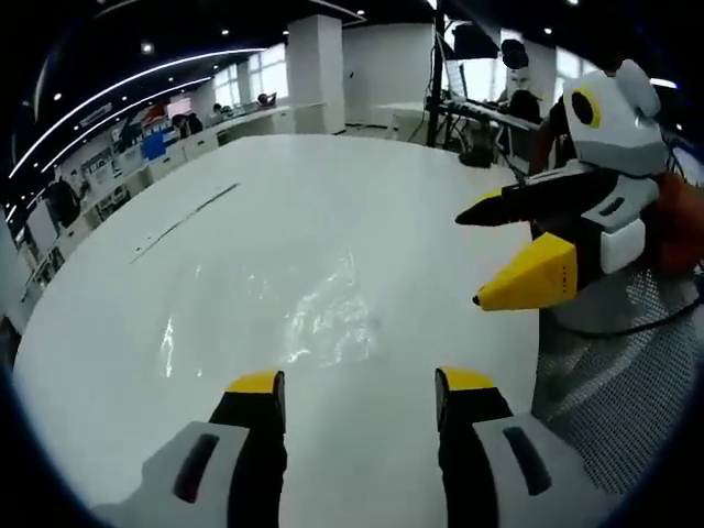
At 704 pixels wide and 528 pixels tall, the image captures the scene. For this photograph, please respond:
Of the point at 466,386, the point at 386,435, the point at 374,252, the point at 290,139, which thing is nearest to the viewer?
the point at 466,386

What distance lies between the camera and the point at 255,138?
850 mm

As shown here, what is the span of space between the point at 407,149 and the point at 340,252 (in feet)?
1.56

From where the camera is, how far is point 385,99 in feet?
10.30

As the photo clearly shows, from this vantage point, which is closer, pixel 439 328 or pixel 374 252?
pixel 439 328

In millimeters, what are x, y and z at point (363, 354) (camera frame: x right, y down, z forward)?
(4, 71, 183)

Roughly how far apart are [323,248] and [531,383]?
0.888 feet

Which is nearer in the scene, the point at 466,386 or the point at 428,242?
the point at 466,386

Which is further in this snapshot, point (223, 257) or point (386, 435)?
point (223, 257)

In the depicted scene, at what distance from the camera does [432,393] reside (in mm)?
155

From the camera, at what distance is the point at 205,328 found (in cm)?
19.9

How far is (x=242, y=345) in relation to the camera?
7.39 inches

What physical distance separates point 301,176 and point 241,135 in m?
2.65

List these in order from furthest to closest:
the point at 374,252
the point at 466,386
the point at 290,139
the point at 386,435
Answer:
1. the point at 290,139
2. the point at 374,252
3. the point at 386,435
4. the point at 466,386

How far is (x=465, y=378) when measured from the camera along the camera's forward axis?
8.7 centimetres

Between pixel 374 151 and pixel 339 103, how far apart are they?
3.13 m

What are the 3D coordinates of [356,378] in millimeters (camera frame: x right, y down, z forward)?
(-1, 87, 168)

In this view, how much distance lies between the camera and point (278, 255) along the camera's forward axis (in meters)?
0.27

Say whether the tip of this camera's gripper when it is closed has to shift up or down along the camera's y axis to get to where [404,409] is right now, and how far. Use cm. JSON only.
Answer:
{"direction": "down", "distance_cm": 5.4}

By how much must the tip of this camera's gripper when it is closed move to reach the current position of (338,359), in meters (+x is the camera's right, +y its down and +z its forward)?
(-0.014, 0.024, 0.057)

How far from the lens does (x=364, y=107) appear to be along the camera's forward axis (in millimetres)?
3382

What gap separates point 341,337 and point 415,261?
12.5cm

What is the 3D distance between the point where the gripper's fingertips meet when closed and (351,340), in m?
0.07

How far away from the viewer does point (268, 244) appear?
0.29 metres

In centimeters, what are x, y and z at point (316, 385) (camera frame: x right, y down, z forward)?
(-3.3, 9.2, 16.4)

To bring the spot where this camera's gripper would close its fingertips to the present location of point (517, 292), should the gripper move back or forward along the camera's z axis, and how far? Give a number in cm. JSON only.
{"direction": "back", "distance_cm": 4.2}

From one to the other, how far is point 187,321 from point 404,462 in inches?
9.83
